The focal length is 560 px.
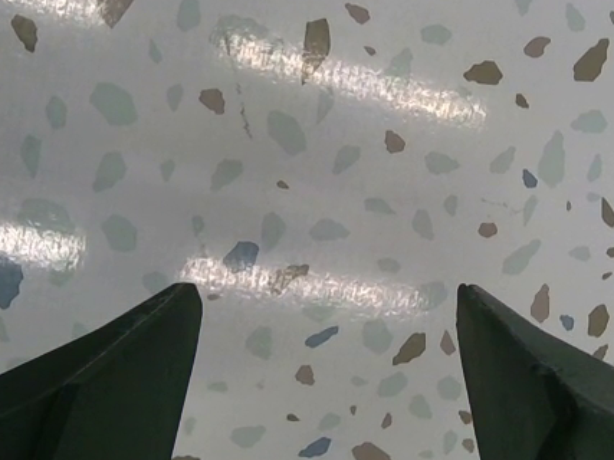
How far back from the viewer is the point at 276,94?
226 millimetres

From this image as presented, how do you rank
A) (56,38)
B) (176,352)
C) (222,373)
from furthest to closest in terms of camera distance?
(222,373) > (56,38) > (176,352)

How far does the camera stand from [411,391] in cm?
27.8

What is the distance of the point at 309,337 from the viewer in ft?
0.85

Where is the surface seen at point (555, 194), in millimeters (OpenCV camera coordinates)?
(124, -17, 268)

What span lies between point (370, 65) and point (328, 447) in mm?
180

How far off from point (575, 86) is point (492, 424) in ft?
0.66

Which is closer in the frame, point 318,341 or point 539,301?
point 318,341

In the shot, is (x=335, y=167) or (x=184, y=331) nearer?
(x=184, y=331)

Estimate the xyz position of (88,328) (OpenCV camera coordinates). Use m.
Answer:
(-0.087, 0.039, 0.234)

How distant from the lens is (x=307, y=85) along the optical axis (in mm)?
227

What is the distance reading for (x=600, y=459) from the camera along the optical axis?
0.06m

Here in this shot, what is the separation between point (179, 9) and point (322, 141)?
0.07m

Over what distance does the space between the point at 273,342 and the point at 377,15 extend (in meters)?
0.15

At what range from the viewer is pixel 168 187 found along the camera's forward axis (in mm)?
226

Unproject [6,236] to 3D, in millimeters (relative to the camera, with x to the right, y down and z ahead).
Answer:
(-111, 2, 218)

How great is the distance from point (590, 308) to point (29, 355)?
0.27 metres

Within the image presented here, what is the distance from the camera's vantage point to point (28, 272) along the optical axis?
0.22 m

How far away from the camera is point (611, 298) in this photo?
0.961ft

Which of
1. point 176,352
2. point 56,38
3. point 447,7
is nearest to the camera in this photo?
point 176,352

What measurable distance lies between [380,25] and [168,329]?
15.9 centimetres

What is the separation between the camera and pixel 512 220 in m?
0.27

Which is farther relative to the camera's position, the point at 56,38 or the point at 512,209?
the point at 512,209
